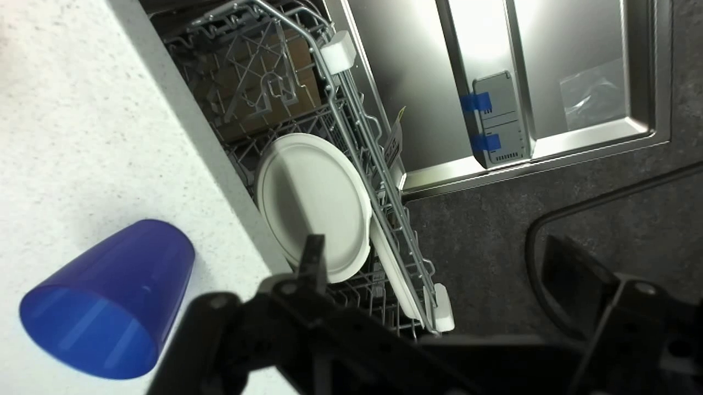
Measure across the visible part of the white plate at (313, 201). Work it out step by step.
Real size ≈ 17.4 cm
Edges: (279, 138), (354, 274)
Size in pixels = sqrt((354 - 279)^2 + (274 - 138)^2) = 155 px
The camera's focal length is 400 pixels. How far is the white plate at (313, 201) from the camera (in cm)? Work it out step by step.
Depth = focal length * real size / size in pixels = 400 * 17.4 / 155 = 44.9 cm
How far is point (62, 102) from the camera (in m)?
0.24
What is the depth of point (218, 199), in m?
0.27
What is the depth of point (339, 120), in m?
0.36
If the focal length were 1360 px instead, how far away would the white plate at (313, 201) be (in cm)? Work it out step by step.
Depth = focal length * real size / size in pixels = 1360 * 17.4 / 155 = 152.7 cm
